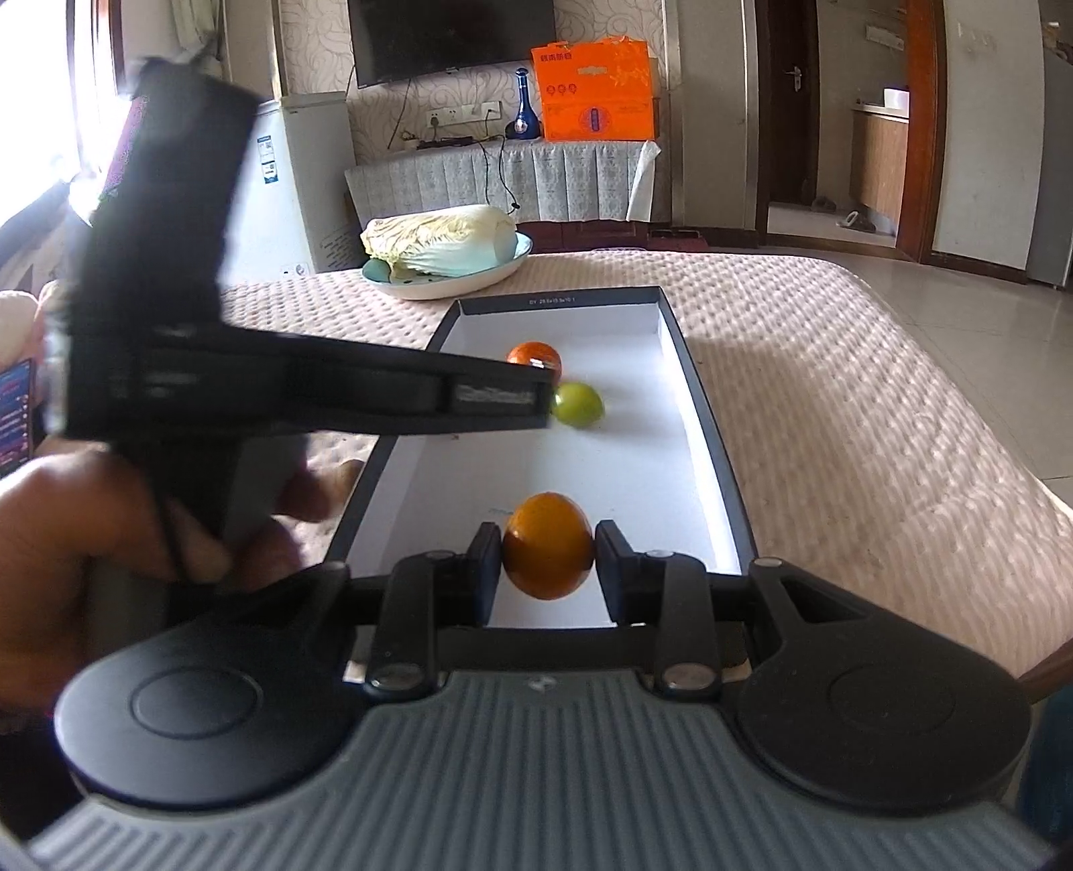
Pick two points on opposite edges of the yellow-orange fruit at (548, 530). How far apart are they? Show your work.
True size ≈ 3.1 cm
Edges: (548, 492), (548, 600)
Size in pixels = 600 − 492 = 108 px
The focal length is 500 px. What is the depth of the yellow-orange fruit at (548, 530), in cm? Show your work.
Depth = focal length × true size ÷ size in pixels = 500 × 3.1 ÷ 108 = 14.4 cm
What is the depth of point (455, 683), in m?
0.05
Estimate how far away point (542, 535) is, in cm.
13.3
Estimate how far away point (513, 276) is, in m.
0.55
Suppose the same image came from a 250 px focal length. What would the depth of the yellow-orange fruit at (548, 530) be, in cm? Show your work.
Depth = focal length × true size ÷ size in pixels = 250 × 3.1 ÷ 108 = 7.2 cm
